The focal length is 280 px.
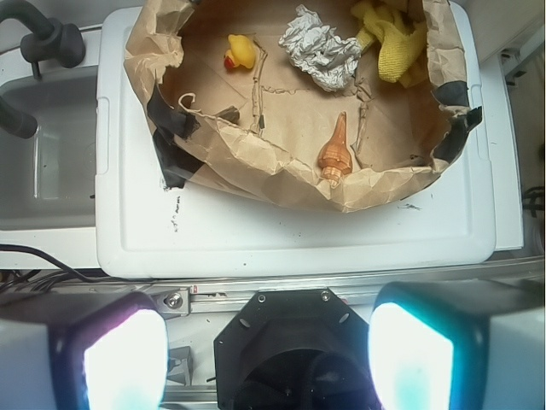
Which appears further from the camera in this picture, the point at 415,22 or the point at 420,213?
the point at 420,213

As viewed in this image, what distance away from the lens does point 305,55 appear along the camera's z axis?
0.886ft

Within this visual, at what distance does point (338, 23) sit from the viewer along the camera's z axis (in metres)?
0.29

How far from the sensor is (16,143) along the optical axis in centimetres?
30.1

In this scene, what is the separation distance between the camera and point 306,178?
0.613 feet

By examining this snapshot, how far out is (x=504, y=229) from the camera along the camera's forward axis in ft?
0.93

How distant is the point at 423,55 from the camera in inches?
9.49

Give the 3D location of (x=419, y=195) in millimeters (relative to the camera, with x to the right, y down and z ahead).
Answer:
(165, -14, 286)

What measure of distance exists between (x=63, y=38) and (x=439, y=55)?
35.1 cm

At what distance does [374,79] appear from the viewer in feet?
0.94

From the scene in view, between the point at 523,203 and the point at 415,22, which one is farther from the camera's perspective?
the point at 523,203

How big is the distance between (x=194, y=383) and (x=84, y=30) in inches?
16.09

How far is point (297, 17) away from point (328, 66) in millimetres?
57

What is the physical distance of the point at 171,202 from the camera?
11.28 inches

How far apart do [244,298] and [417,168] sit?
19.5 centimetres

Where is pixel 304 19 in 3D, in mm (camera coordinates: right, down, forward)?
(44, -185, 265)

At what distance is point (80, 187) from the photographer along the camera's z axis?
0.30 metres

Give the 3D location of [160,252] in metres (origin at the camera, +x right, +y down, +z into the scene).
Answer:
(-0.100, 0.044, 0.284)

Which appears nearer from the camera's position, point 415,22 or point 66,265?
point 415,22

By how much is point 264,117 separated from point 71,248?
247 millimetres

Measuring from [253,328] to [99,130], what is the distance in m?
0.26
